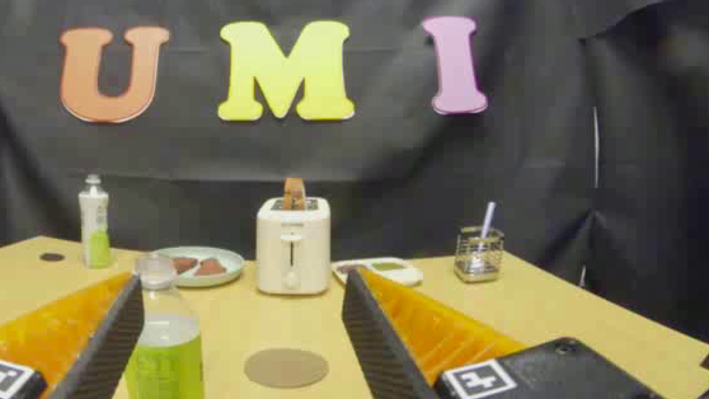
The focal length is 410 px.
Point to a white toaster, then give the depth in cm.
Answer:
[291,244], 64.1 cm

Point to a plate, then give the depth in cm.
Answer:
(200,266), 72.6 cm

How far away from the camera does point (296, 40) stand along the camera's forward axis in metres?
0.895

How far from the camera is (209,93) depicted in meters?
0.875

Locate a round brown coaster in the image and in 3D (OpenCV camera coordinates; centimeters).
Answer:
(286, 369), at (-6.1, 22.2, 41.9)

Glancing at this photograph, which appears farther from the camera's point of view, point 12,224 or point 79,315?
point 12,224

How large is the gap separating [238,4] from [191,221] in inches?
24.31

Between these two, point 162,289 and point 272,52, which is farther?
point 272,52

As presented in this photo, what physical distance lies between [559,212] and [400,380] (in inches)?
44.35

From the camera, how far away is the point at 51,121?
2.574ft

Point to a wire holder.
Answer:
[479,253]

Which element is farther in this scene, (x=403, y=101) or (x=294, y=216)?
(x=403, y=101)

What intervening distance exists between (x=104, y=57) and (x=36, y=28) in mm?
252

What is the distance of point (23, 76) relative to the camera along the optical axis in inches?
29.03

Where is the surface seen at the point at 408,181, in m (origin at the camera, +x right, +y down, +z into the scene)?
(0.130, -0.046, 0.983)

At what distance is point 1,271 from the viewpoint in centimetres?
51.1

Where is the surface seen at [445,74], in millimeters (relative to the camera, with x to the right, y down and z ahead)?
(239, -341, 965)

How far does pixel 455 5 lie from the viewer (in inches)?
37.18

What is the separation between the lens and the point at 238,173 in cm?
90.5

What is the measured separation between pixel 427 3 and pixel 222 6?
0.529 m

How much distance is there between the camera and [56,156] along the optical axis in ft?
2.619
